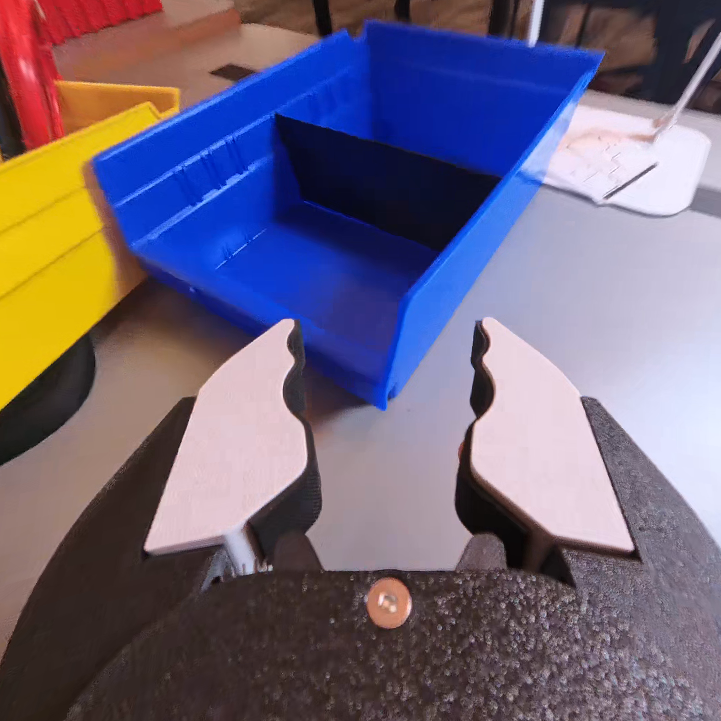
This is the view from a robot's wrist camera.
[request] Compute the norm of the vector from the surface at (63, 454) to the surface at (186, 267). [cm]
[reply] 13.1 cm.
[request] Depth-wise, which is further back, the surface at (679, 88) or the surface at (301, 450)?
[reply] The surface at (679, 88).
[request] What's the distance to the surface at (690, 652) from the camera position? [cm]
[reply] 4.7 cm.
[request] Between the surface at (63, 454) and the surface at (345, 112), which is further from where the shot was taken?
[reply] The surface at (345, 112).
